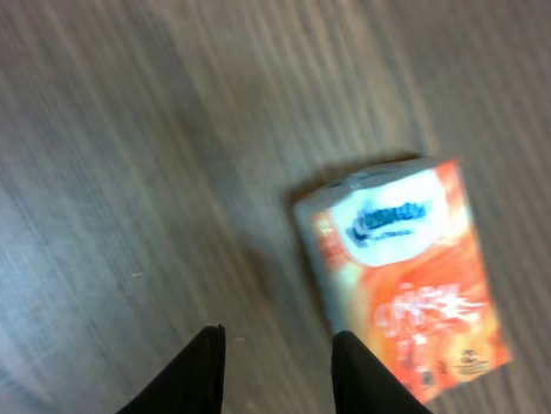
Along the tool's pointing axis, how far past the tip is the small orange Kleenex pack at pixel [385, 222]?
Approximately 2.9 cm.

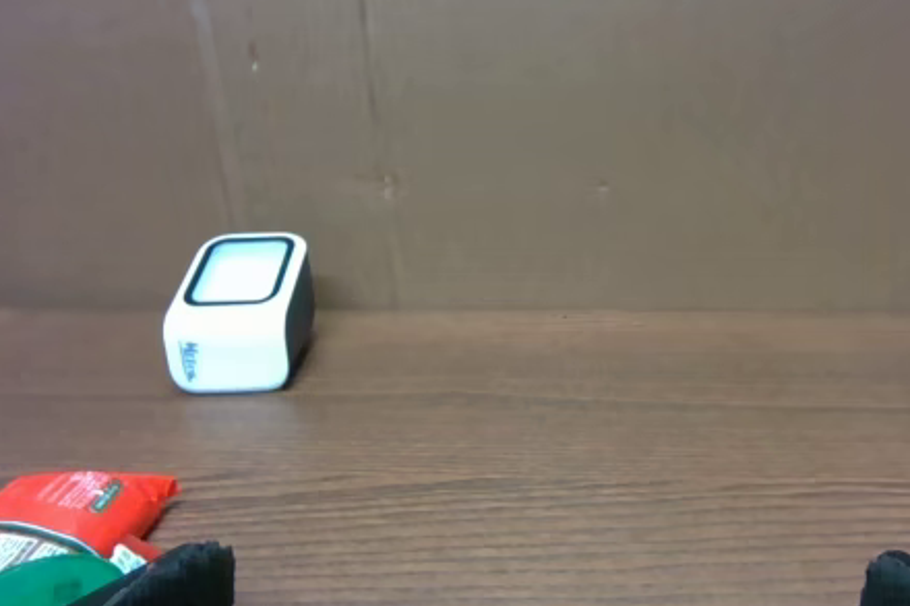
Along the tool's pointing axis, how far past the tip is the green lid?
Approximately 9.8 cm.

